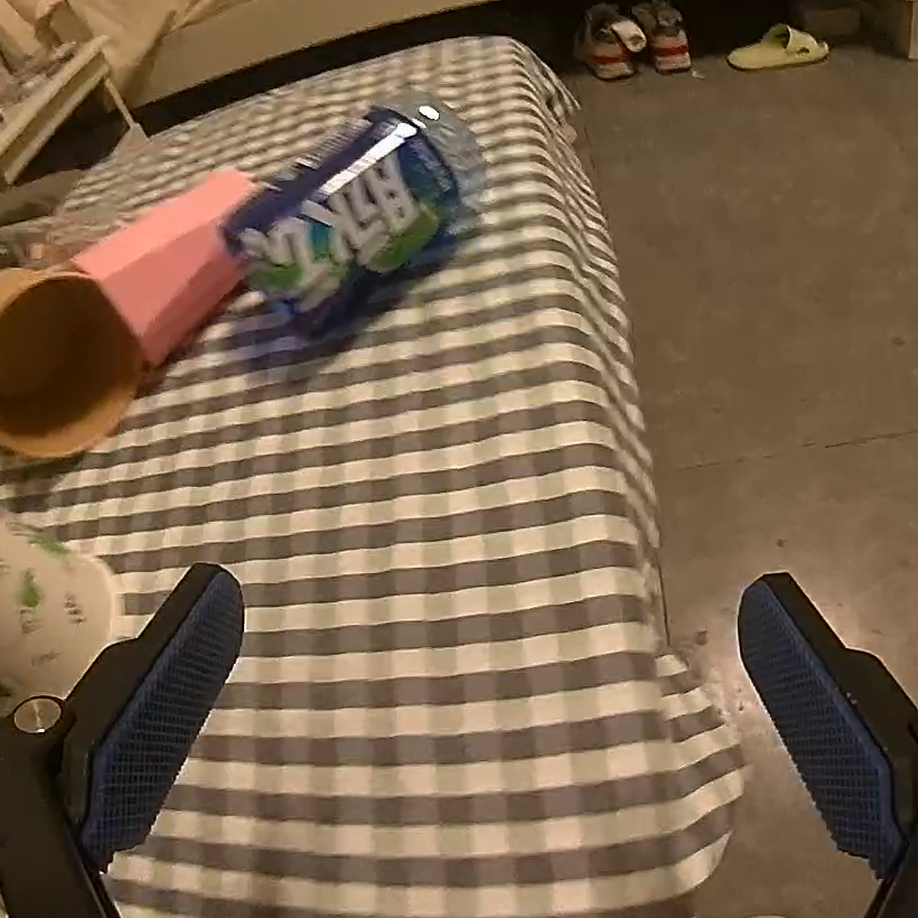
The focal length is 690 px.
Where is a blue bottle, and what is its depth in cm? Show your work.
Position in the image: (391, 187)
Edge pixels: (315, 154), (408, 267)
Apparent size = √((408 − 315)² + (267 − 154)²) = 146 px
Physical size ≈ 6.3 cm
Depth = focal length × physical size ÷ apparent size = 690 × 6.3 ÷ 146 = 29.8 cm
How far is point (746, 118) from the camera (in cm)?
122.2
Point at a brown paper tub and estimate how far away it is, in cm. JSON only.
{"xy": [55, 368], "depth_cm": 31.9}
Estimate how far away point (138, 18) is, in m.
1.219
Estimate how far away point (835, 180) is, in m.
1.061
